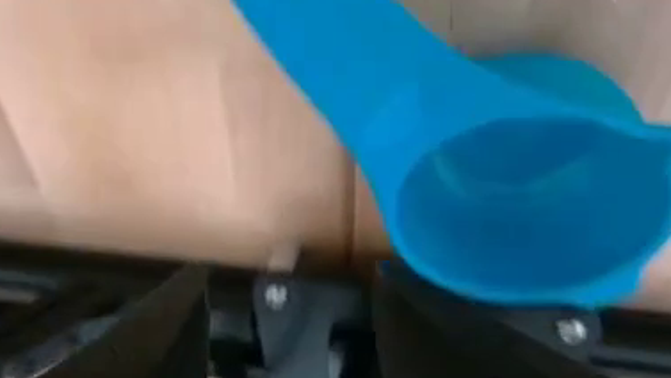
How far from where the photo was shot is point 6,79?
0.662ft

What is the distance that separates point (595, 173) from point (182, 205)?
154mm

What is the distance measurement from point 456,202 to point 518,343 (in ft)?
0.402

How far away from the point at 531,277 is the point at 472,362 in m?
0.119

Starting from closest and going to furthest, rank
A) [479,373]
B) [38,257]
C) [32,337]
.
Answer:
[479,373], [32,337], [38,257]

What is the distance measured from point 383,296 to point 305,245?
14.7 centimetres

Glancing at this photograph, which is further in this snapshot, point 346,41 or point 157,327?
point 346,41

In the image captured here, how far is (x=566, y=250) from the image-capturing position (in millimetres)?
181

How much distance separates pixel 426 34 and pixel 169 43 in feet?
0.306

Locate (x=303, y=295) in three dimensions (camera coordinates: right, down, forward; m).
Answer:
(-0.014, 0.043, 0.232)

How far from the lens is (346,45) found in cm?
13.7

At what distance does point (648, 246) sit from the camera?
6.49 inches

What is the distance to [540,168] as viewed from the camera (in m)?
0.192

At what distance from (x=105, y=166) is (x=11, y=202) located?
65mm

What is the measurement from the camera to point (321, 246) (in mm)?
248

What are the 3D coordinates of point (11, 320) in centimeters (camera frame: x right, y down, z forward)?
(-14.1, 5.8, 23.1)

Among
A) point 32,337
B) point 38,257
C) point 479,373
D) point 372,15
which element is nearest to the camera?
point 479,373

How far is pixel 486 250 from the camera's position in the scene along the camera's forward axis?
0.629ft

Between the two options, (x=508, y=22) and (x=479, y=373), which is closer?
(x=479, y=373)

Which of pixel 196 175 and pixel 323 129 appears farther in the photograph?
pixel 196 175

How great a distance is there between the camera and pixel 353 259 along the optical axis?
0.823 ft

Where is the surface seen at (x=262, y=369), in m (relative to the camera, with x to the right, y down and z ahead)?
(-0.033, 0.081, 0.254)

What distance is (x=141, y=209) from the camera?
24.5cm
